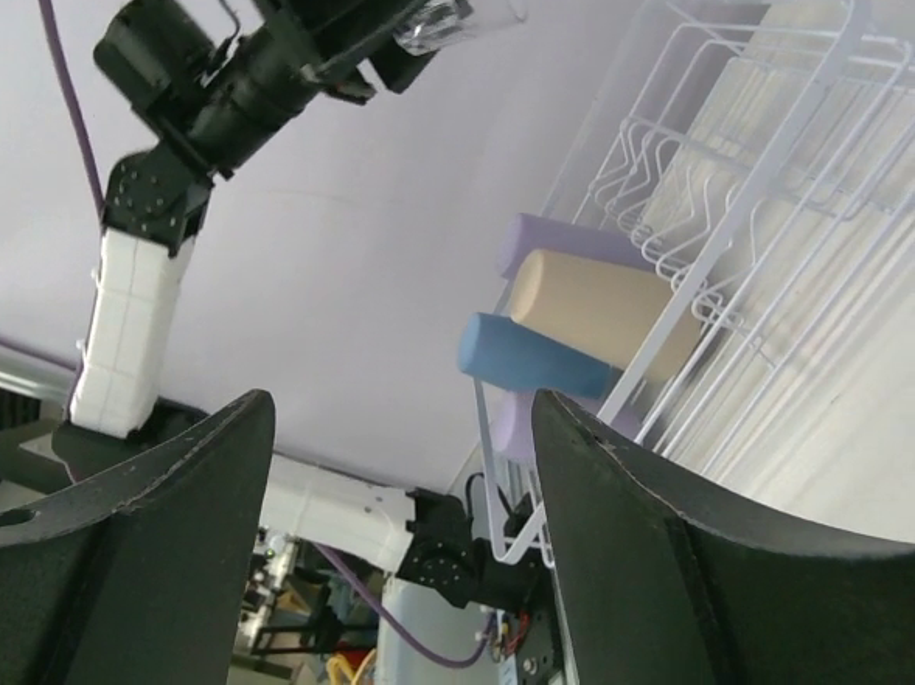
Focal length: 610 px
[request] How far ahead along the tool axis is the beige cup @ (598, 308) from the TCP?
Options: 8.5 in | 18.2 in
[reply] 8.5 in
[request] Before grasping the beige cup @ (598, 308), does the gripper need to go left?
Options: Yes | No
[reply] No
